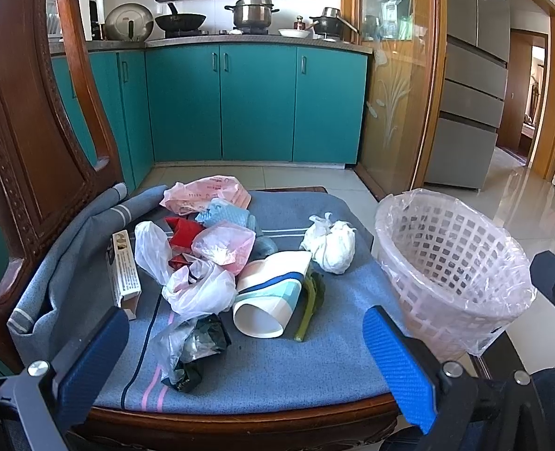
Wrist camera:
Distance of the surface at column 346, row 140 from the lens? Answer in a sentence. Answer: It's roughly 5.6 feet from the lens.
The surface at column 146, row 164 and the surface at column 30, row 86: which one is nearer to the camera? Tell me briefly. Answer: The surface at column 30, row 86, it seems.
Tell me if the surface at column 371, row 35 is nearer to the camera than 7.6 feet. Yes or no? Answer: Yes
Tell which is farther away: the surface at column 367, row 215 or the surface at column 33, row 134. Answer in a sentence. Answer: The surface at column 367, row 215, it's more distant.
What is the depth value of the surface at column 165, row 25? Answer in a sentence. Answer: It's 4.4 feet away.
